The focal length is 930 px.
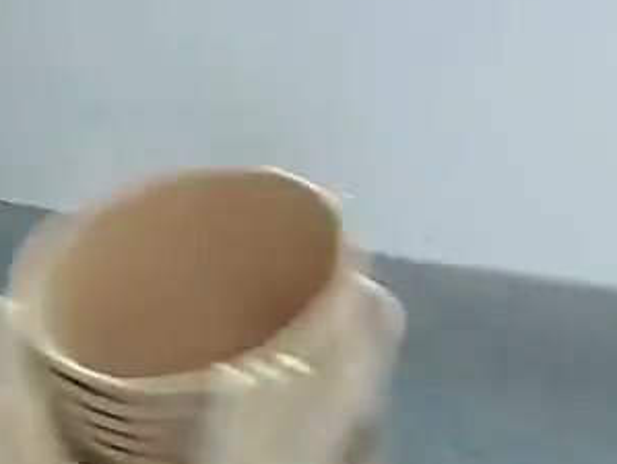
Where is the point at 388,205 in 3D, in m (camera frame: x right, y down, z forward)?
(0.043, -0.015, 0.502)

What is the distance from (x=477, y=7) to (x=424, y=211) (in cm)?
11.5

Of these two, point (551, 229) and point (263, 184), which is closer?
point (263, 184)

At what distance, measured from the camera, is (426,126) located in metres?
0.469

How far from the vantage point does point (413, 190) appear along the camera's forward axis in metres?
0.492

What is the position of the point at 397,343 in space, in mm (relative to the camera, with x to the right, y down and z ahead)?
(42, 53, 448)

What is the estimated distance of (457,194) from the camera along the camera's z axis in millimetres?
484

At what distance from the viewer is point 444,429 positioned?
0.404m

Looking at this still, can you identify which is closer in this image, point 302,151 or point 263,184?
point 263,184

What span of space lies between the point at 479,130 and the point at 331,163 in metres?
0.084

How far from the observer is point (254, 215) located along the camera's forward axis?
10.15 inches

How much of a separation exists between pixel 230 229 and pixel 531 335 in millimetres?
232

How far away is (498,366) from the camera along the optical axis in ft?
1.419

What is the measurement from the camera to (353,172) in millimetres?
498

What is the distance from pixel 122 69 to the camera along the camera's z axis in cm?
51.3

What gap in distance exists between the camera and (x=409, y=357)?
0.441 metres

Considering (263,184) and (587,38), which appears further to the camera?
(587,38)

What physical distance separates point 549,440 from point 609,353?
0.066 meters

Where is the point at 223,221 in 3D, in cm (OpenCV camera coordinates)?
(-2.3, -0.3, 26.2)

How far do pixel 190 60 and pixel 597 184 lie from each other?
21.3cm
